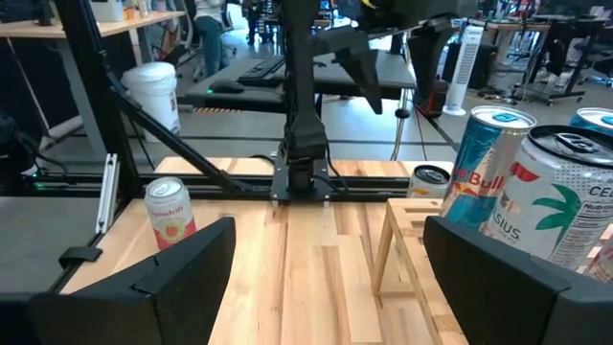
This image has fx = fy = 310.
1. A tray lid slides in from the camera's right side. Which is hidden first: the can at 167,195 or the white canned beverage at 552,215? Return JSON.
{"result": "the white canned beverage"}
2. In an unaltered print of this photo, which half, right or left, should you tell a friend to check for the white canned beverage at 552,215? Return JSON.
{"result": "right"}
3. Suppose a laser rangefinder on the camera measures both. Which reflection returns sooner, the white canned beverage at 552,215 or the can at 167,195? Return JSON.
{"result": "the white canned beverage"}
